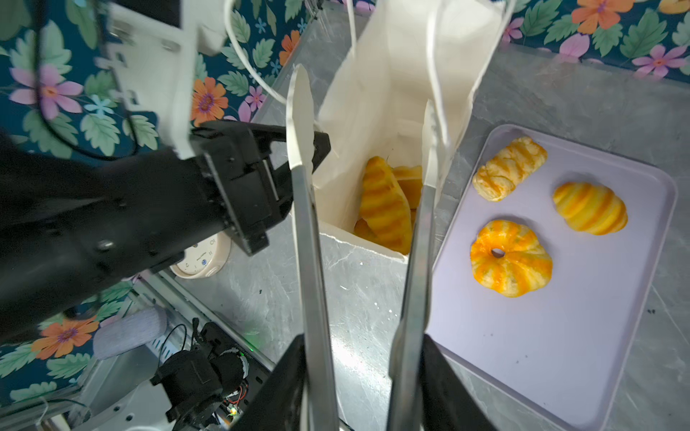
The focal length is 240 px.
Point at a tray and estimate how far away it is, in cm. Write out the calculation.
Position in the image: (560, 355)
Opposite edges: (505, 391), (585, 146)
Size in pixels = √((585 − 505)² + (391 − 146)²) = 258 px
Actual size ≈ 38.8 cm
Distance from the camera = focal length × actual size ÷ size in pixels = 240 × 38.8 ÷ 258 = 36.1 cm
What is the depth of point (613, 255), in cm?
36.3
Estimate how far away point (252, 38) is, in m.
0.565
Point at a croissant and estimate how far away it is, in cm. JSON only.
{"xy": [589, 208], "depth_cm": 34.7}
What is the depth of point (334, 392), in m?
0.070
